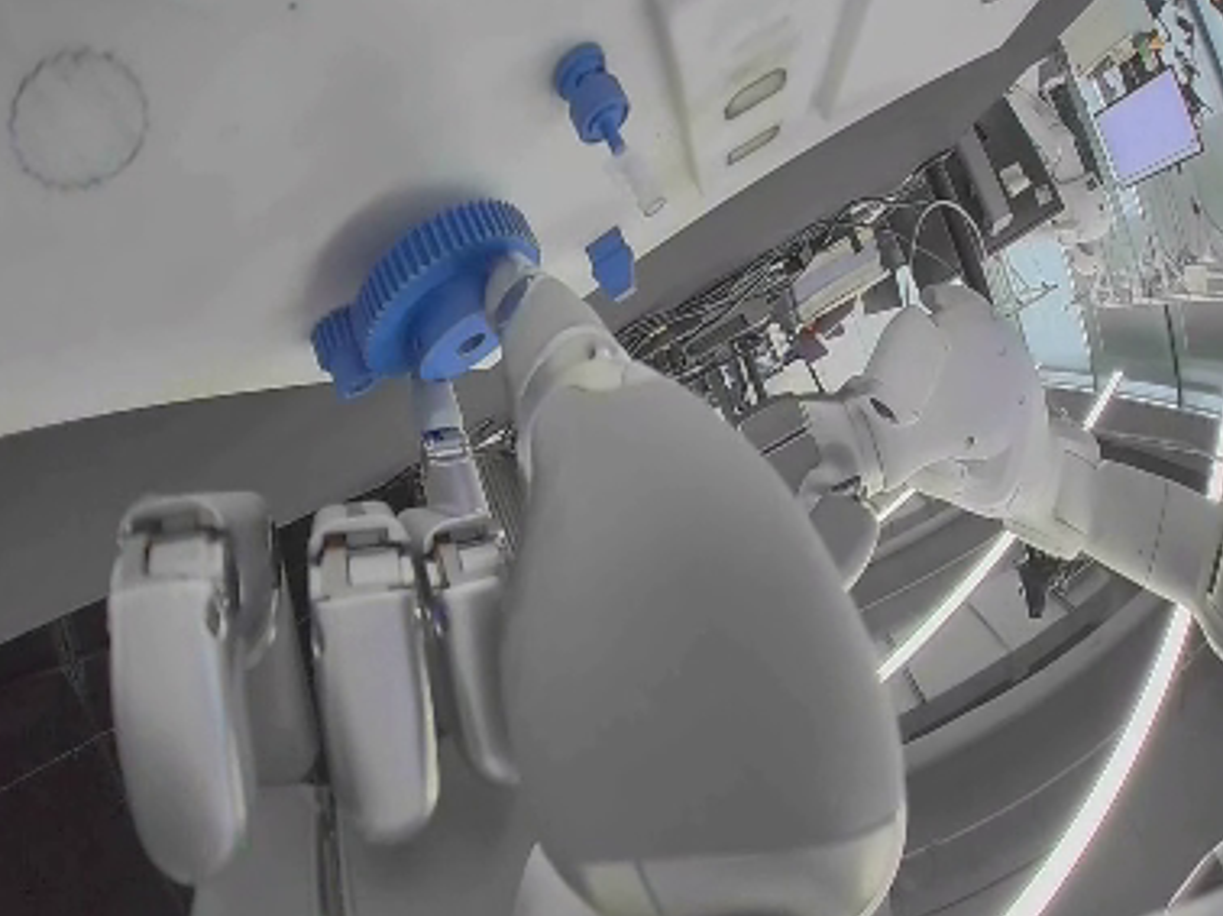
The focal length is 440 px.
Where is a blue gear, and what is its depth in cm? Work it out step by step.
Pixel: (422, 309)
Opposite edges: (344, 396), (523, 217)
Size in the image = √((523 − 344)² + (396 − 217)²) = 253 px
Physical size ≈ 7.6 cm
Depth = focal length × physical size ÷ size in the image = 440 × 7.6 ÷ 253 = 13.2 cm
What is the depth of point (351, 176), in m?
0.086
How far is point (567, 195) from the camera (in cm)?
14.7
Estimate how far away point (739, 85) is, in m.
0.110
